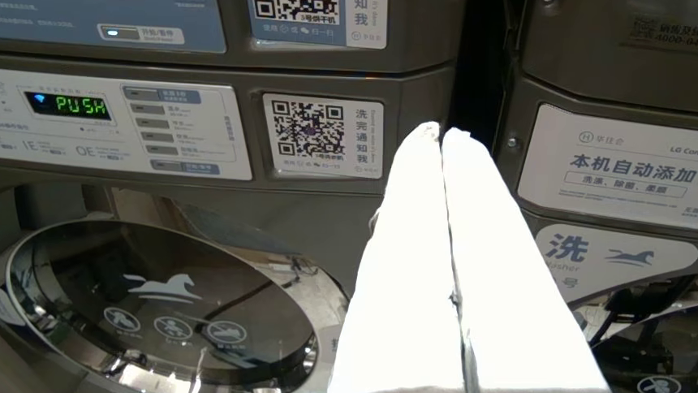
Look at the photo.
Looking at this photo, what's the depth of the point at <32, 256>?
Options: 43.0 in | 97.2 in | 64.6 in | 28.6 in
28.6 in
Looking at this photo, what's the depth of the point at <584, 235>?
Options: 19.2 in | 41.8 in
19.2 in
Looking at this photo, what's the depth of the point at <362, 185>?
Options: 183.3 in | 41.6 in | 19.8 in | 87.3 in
19.8 in
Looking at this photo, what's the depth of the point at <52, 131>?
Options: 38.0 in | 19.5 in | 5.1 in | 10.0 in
19.5 in
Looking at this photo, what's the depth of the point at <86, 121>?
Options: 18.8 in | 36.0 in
18.8 in
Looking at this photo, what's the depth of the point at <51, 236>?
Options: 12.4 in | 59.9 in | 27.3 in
27.3 in
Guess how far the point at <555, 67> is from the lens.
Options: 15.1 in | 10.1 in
15.1 in
